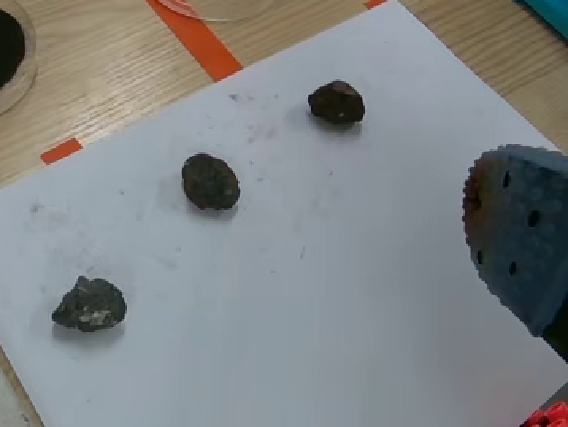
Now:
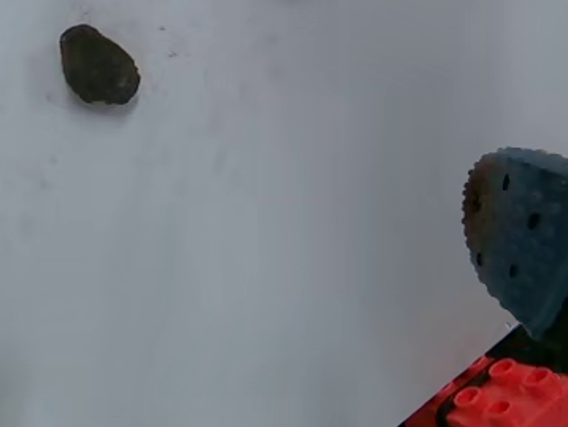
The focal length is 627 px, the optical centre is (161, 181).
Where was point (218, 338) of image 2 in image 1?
[312, 384]
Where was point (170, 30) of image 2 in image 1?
[257, 164]
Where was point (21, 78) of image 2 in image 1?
[154, 194]
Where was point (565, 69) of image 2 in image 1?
hidden
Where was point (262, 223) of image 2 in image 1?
[337, 297]
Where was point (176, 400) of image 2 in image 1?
out of view
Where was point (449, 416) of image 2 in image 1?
out of view
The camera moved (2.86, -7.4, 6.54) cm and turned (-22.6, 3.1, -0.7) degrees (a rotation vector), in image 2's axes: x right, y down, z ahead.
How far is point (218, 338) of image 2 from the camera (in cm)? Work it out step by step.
In image 1: (312, 384)
Lens distortion: small
Corrected for the turn = (312, 384) rotated by (22.6, -3.1, 0.7) degrees = (269, 131)
Shift in y = 131 - 338 = -207 px
Pixels from centre = 131 - 181 = -50 px
Depth = (focal length * move down - pixels from centre * move ahead) / shift = (627 * (-7.4) - (-50) * 6.54) / (-207) = (-4639.8 - (-327)) / (-207) = -4312.8 / (-207) = 20.8 cm
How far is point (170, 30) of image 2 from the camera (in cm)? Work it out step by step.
In image 1: (257, 164)
Lens distortion: small
Corrected for the turn = (257, 164) rotated by (22.6, -3.1, 0.7) degrees = (231, -98)
Shift in y = -98 - 30 = -128 px
Pixels from centre = -98 - 181 = -279 px
Depth = (focal length * move down - pixels from centre * move ahead) / shift = (627 * (-7.4) - (-279) * 6.54) / (-128) = (-4639.8 - (-1824.66)) / (-128) = -2815.14 / (-128) = 22.0 cm
